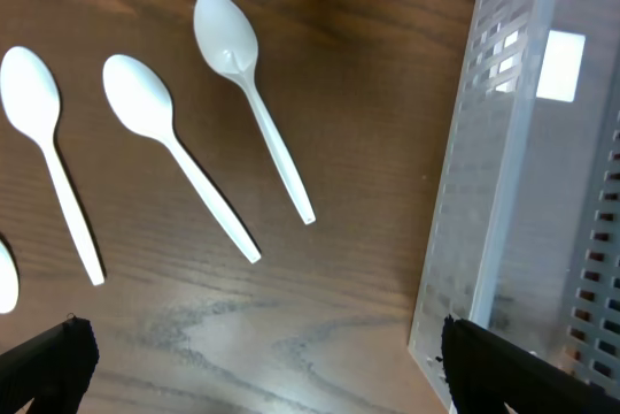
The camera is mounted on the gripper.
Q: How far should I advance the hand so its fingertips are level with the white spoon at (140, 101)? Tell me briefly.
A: Roughly 184 millimetres ahead of the tips.
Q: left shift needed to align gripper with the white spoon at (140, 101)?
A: Yes.
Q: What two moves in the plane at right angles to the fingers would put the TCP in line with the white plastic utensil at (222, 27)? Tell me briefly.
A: 28 millimetres left and 71 millimetres up, then it's aligned.
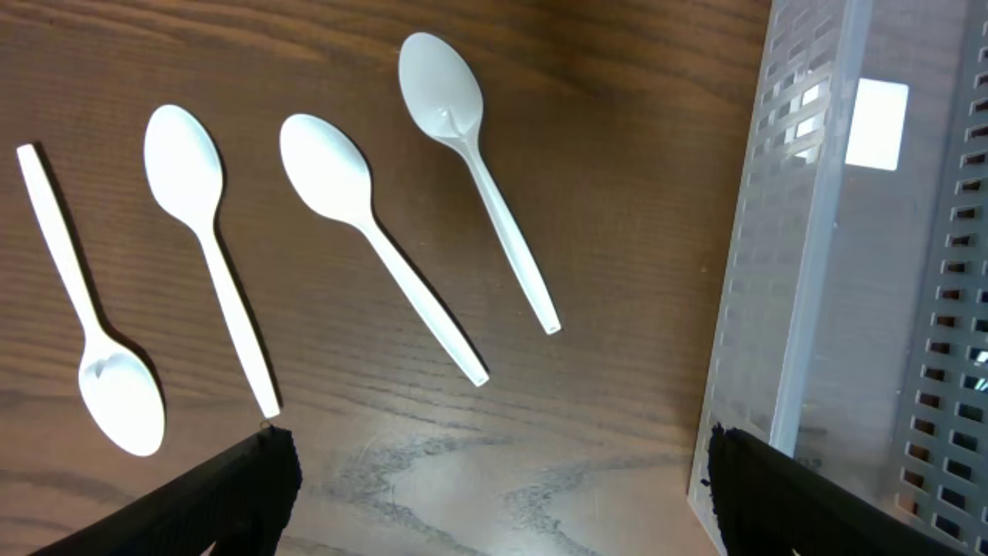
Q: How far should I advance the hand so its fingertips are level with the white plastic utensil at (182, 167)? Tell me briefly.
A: Roughly 182 millimetres ahead of the tips.
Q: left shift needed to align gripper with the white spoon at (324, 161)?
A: Yes.
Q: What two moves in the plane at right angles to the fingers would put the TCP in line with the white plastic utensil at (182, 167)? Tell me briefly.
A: 161 millimetres left and 11 millimetres up, then it's aligned.
